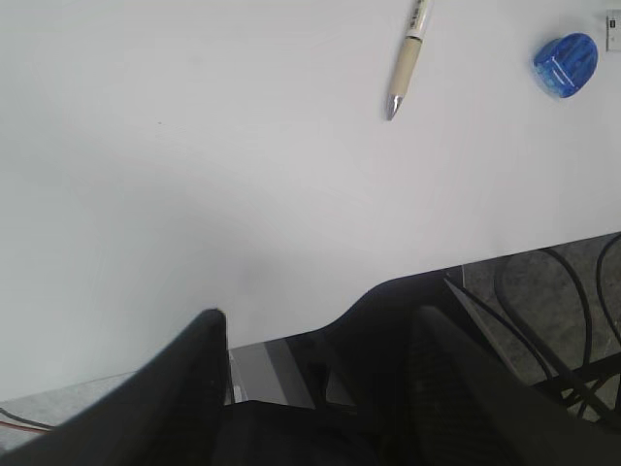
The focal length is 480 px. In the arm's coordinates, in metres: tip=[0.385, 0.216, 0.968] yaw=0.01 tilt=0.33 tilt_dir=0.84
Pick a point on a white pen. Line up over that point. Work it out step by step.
White pen: at (408, 53)
Spot straight below the gripper: (248, 227)
Offset right in the picture ≈ 0.106 m
Offset up in the picture ≈ 0.114 m
Picture right, in the arm's axes = (cos(yaw), sin(yaw)) = (cos(0.01), sin(0.01)) = (1.000, 0.010)
Picture up, in the arm's axes = (-sin(yaw), cos(yaw)) = (-0.010, 1.000)
Move = offset right · picture right + offset up · picture up = 0.106 · (1.000, 0.010) + 0.114 · (-0.010, 1.000) = (0.105, 0.115) m
New position = tip + move = (0.385, 0.216) + (0.105, 0.115) = (0.490, 0.331) m
Length of the move = √(0.105² + 0.115²) = 0.156 m
Lined up before the move (within 0.02 m)? 0.156 ≥ 0.02, so no
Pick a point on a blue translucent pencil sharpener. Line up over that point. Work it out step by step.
Blue translucent pencil sharpener: at (566, 63)
Spot straight below the gripper: (248, 227)
Offset right in the picture ≈ 0.220 m
Offset up in the picture ≈ 0.112 m
Picture right, in the arm's axes = (cos(yaw), sin(yaw)) = (cos(0.01), sin(0.01)) = (1.000, 0.010)
Picture up, in the arm's axes = (-sin(yaw), cos(yaw)) = (-0.010, 1.000)
Move = offset right · picture right + offset up · picture up = 0.220 · (1.000, 0.010) + 0.112 · (-0.010, 1.000) = (0.219, 0.114) m
New position = tip + move = (0.385, 0.216) + (0.219, 0.114) = (0.604, 0.330) m
Length of the move = √(0.219² + 0.114²) = 0.247 m
Lined up before the move (within 0.02 m)? 0.247 ≥ 0.02, so no
